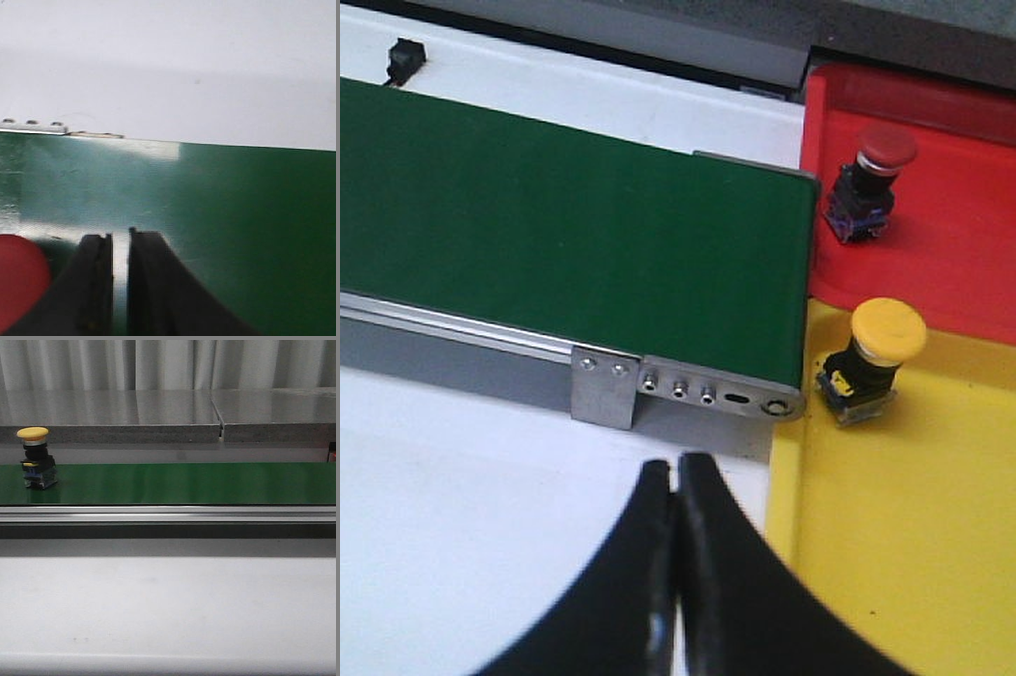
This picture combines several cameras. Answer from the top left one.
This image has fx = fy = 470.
How far is it from the spot at (x=182, y=95) over to the spot at (x=256, y=215)? Measure in inches. Tell me briefly.
About 4.6 inches.
Could you estimate how far the spot at (x=182, y=95) is from the camera? Measure in inches. Tell me briefly.
14.0 inches or so.
Distance from camera to the spot at (x=4, y=23) minus distance to the spot at (x=110, y=252): what is it? Measure in inches. Answer in a sentence.
It's 8.8 inches farther away.
Next, the distance between the spot at (x=325, y=288) and the spot at (x=110, y=252). Measure in inches. Answer in a sentence.
They're about 8.0 inches apart.
So how far away from us is the spot at (x=72, y=68) in this picture? Measure in inches. Answer in a sentence.
It's about 13.4 inches away.
Is the spot at (x=204, y=70) or the spot at (x=325, y=288) the nearer one? Tell me briefly.
The spot at (x=325, y=288).
